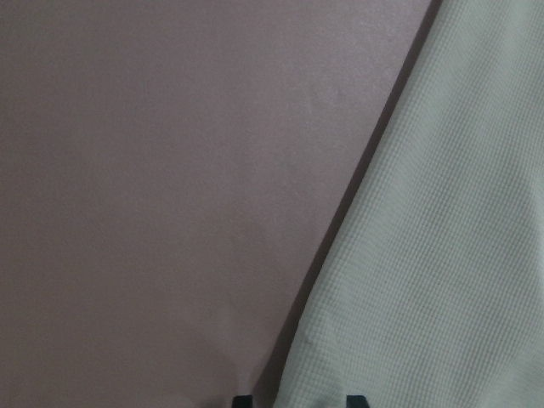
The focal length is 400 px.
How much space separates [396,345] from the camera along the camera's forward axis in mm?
176

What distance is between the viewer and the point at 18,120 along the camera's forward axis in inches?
4.99

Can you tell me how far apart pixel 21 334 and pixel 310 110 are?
13.5 centimetres

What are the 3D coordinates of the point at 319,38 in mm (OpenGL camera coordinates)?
(20, 71, -168)

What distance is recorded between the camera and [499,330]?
186mm

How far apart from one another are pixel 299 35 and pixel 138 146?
0.081 m

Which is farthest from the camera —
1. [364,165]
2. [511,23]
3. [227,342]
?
[511,23]

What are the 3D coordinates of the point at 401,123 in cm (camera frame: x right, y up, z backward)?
(6.0, 3.8, -18.4)

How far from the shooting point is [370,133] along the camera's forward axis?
18.0cm

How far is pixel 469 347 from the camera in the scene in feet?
0.602

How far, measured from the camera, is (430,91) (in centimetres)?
18.8

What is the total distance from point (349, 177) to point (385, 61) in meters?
0.057

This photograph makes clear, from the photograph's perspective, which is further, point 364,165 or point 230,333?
point 364,165

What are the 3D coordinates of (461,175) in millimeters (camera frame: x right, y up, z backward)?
(91, 15, -190)

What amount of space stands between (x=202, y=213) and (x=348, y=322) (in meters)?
0.077

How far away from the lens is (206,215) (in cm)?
15.2

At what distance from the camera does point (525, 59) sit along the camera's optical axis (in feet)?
0.688

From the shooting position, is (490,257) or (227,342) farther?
(490,257)

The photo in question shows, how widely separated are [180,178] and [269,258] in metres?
0.049

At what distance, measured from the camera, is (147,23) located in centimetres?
14.1

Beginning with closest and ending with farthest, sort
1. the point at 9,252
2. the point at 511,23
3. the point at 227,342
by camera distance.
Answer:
the point at 9,252
the point at 227,342
the point at 511,23

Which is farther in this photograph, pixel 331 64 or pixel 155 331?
pixel 331 64

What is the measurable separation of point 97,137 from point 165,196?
0.101 ft
